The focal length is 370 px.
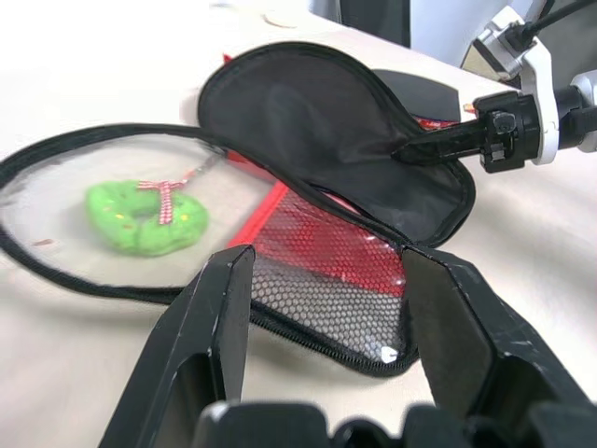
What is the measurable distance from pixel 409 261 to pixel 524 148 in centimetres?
23.5

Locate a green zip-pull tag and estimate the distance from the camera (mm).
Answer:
[147,215], 228 mm

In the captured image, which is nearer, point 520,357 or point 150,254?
point 520,357

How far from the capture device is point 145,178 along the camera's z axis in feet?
0.871

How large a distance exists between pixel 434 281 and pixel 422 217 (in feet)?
0.701

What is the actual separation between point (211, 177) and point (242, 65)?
0.150m

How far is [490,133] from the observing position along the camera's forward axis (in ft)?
0.904

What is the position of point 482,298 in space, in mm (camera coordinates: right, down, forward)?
(35, 14, 70)

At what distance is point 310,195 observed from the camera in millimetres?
265

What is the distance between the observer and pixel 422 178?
0.322m

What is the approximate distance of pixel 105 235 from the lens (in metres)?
0.214

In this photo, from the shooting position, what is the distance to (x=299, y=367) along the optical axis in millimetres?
181

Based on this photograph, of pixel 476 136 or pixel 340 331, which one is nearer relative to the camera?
pixel 340 331

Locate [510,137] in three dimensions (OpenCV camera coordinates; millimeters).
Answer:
(158, -67, 271)

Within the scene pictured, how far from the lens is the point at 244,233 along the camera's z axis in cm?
23.0

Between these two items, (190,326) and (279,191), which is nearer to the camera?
(190,326)

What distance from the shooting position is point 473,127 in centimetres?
28.8
